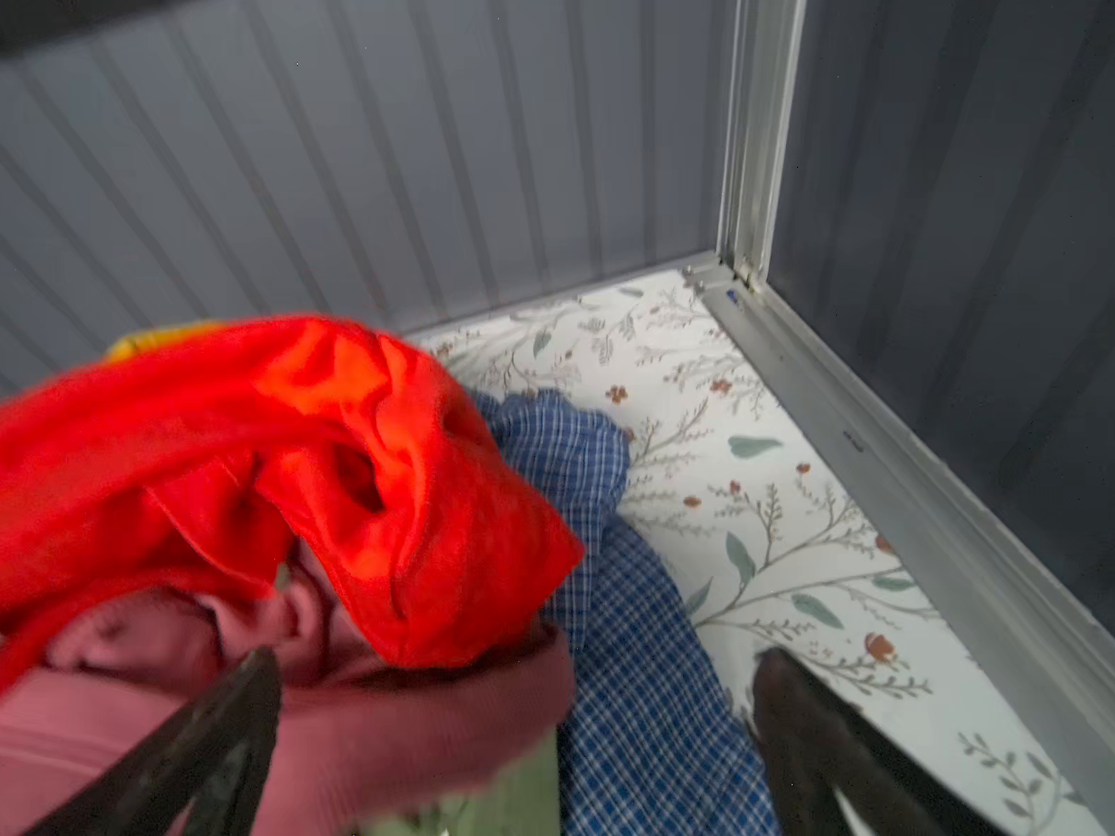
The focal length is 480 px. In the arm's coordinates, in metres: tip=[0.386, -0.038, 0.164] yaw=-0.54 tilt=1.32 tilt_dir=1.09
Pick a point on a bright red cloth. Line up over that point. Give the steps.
Bright red cloth: pixel (140, 475)
Going straight down, the gripper lands at: (578, 806)
Gap right in the image ≈ -0.120 m
Gap up in the image ≈ 0.061 m
Image right, in the arm's axes = (cos(yaw), sin(yaw)) = (cos(-0.54), sin(-0.54)) = (0.858, -0.514)
Image up, in the arm's axes = (-sin(yaw), cos(yaw)) = (0.514, 0.858)
Move = gap right · image right + gap up · image up = -0.120 · (0.858, -0.514) + 0.061 · (0.514, 0.858) = (-0.072, 0.114) m
Target = tip + move = (0.386, -0.038) + (-0.072, 0.114) = (0.314, 0.076) m
Distance to move = √((-0.072)² + 0.114²) = 0.135 m
Already lined up (within 0.02 m)? 0.135 ≥ 0.02, so no
